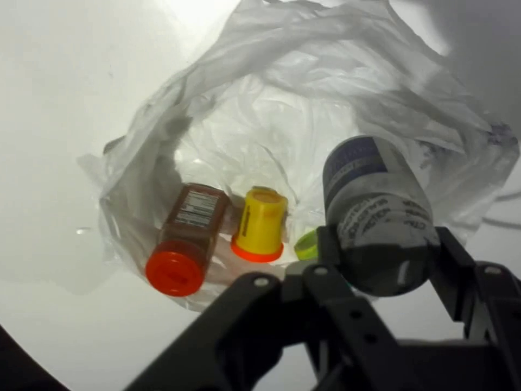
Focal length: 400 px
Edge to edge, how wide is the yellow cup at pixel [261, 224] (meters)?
roughly 0.042 meters
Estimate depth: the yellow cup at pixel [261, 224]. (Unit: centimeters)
Around 35.9 centimeters.
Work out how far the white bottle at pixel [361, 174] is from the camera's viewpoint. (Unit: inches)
Depth: 6.6 inches.
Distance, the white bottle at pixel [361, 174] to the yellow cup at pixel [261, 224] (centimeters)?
They're about 20.6 centimeters apart.
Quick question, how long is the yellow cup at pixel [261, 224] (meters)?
Approximately 0.070 meters.
